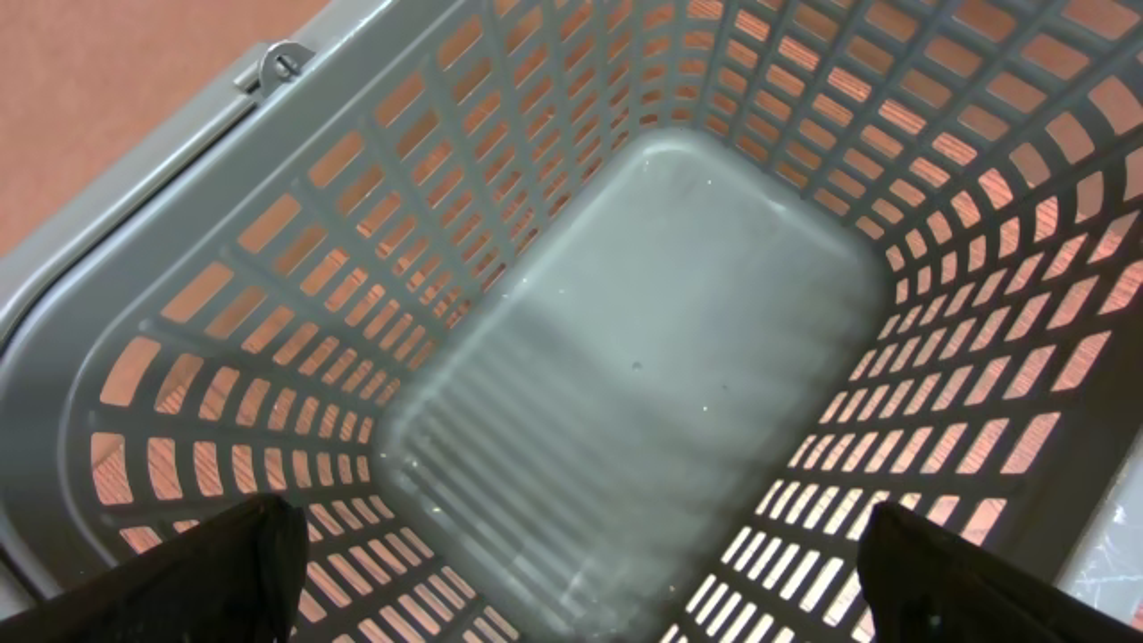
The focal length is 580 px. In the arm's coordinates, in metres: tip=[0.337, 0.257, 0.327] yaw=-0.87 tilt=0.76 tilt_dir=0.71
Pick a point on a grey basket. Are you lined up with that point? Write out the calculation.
Grey basket: at (811, 186)
Spot straight below the gripper: (576, 513)
Error right in the image ≈ 0.153 m
Error up in the image ≈ 0.205 m
Image right, in the arm's axes = (cos(yaw), sin(yaw)) = (cos(-0.87), sin(-0.87)) = (0.645, -0.764)
Image up, in the arm's axes = (-sin(yaw), cos(yaw)) = (0.764, 0.645)
Move = error right × image right + error up × image up = 0.153 × (0.645, -0.764) + 0.205 × (0.764, 0.645) = (0.255, 0.015) m
Target = tip + move = (0.337, 0.257) + (0.255, 0.015) = (0.592, 0.272) m
Length of the move = √(0.255² + 0.015²) = 0.255 m
Lined up (within 0.02 m)? 0.255 ≥ 0.02, so no
